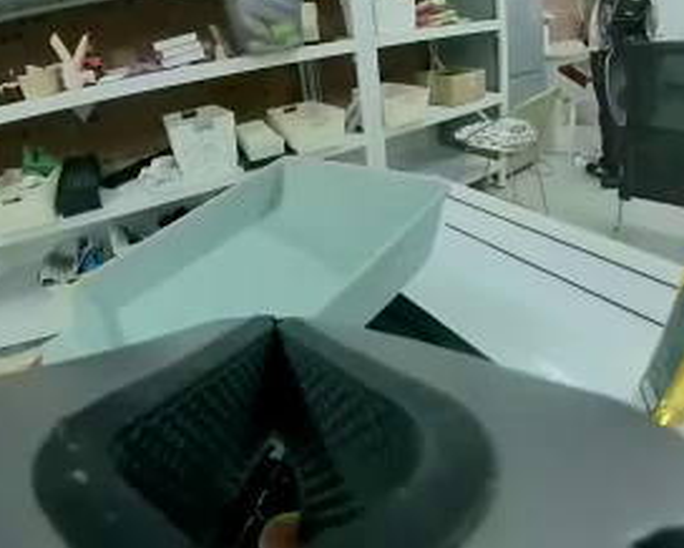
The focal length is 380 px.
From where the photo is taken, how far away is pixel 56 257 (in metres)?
1.45

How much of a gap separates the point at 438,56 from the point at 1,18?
268.6cm

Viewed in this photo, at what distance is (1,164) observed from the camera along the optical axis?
1389mm

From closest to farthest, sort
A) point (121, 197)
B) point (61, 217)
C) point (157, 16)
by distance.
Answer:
point (61, 217) → point (121, 197) → point (157, 16)

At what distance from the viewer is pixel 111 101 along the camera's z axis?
59.99 inches

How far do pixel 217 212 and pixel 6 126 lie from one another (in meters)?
1.93

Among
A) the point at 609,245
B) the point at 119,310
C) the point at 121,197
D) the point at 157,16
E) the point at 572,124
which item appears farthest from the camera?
the point at 572,124

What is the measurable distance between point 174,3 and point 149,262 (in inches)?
74.63

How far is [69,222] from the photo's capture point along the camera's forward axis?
1150mm

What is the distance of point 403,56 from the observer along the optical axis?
229.3cm

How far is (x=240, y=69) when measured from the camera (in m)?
1.22

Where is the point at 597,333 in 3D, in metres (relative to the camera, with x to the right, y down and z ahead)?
(0.275, 0.078, 0.407)

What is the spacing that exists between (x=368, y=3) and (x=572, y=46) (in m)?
2.57

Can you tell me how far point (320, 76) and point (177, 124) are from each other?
976 mm

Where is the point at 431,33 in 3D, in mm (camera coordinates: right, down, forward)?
(487, -1134, 1614)

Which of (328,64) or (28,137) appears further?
(328,64)

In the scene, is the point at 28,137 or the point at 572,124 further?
the point at 572,124

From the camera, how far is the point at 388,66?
226.1 centimetres

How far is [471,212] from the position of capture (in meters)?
0.63

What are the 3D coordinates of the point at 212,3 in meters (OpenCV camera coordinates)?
(-0.653, -1.374, 1.539)

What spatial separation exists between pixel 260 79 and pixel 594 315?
6.472ft

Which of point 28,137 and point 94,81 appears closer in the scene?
point 94,81

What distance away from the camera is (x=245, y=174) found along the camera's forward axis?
55.90 inches
